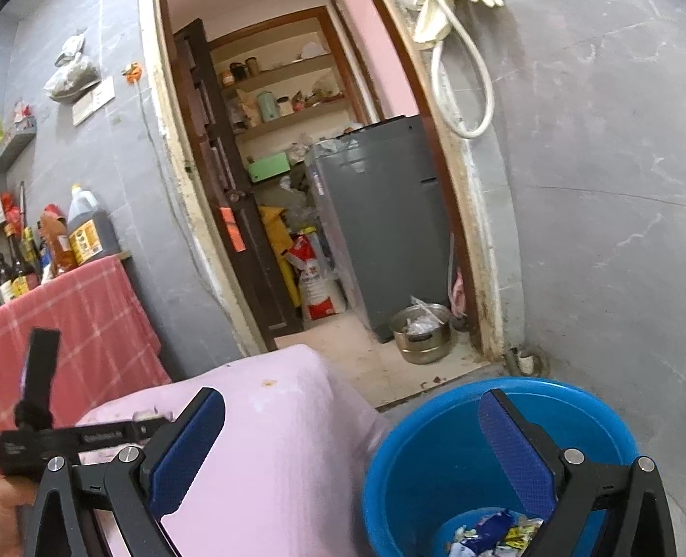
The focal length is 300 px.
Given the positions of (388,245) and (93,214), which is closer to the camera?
(93,214)

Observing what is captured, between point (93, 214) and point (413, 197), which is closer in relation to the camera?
point (93, 214)

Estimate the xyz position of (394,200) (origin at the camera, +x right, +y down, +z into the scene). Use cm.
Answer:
(19.5, -29.7, 111.8)

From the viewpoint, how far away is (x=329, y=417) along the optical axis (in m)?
0.26

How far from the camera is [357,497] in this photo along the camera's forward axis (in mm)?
226

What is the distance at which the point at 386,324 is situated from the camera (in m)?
1.24

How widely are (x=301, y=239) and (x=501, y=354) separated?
1193 millimetres

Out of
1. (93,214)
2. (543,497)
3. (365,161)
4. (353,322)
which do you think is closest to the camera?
(543,497)

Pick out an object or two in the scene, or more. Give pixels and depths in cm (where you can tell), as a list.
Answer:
- red checked cloth [65, 319]
- blue tub [597, 417]
- grey wall [622, 220]
- grey washing machine [380, 220]: 113.0 cm
- steel pot [424, 339]: 97.3 cm

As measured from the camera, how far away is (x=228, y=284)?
0.76 meters

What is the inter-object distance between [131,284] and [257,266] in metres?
0.83

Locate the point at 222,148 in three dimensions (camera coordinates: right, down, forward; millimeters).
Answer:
(-618, -680, 1376)

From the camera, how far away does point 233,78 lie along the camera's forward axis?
166.0 cm

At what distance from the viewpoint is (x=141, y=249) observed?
2.282ft

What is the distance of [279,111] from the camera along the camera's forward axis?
5.855ft

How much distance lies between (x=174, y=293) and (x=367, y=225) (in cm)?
71.3

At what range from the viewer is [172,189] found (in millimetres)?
677

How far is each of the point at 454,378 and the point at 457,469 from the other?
0.64 meters
